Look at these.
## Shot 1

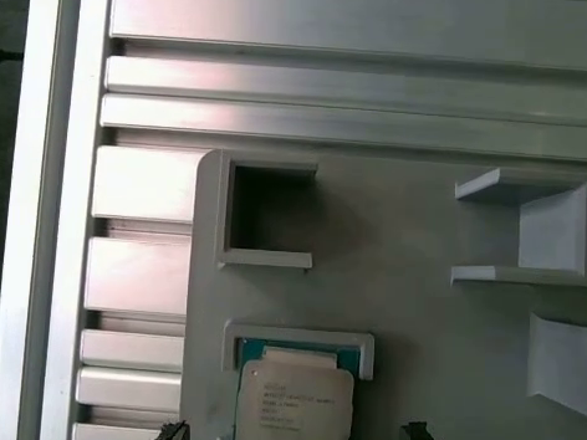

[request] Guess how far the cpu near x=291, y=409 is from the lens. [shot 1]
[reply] 7.2 inches.
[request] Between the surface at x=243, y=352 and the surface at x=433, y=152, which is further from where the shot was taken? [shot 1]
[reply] The surface at x=433, y=152.
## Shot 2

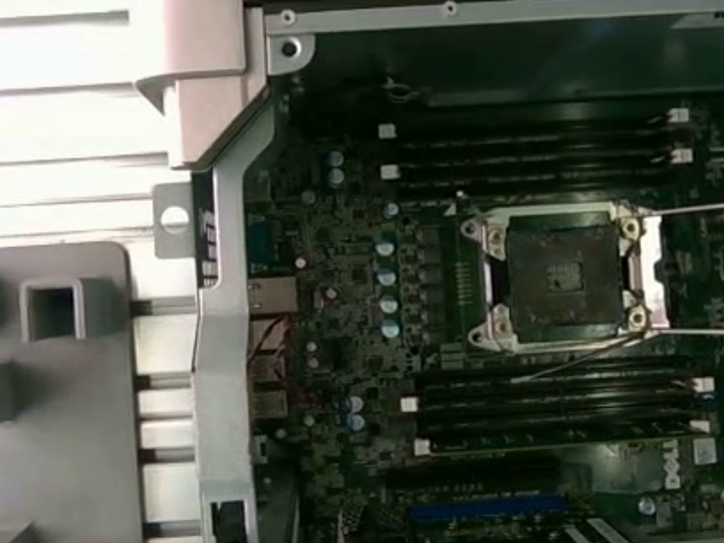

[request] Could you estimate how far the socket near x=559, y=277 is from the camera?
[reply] 14.4 inches.
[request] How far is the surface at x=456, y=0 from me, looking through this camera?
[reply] 8.4 inches.
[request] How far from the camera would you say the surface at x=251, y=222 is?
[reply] 14.0 inches.
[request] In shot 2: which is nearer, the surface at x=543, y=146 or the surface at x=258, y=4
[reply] The surface at x=258, y=4.
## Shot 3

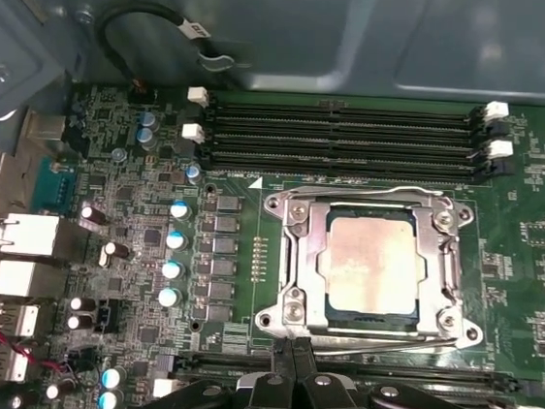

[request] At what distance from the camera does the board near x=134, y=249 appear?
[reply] 7.3 inches.
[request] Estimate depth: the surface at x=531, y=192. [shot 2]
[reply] 14.4 inches.
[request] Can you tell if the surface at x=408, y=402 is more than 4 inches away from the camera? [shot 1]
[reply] Yes.
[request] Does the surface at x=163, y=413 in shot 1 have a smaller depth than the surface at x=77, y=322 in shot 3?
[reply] No.
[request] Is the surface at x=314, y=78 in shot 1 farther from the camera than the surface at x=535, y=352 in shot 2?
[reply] No.
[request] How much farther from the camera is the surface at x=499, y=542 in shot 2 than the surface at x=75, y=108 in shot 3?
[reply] 4.7 inches.
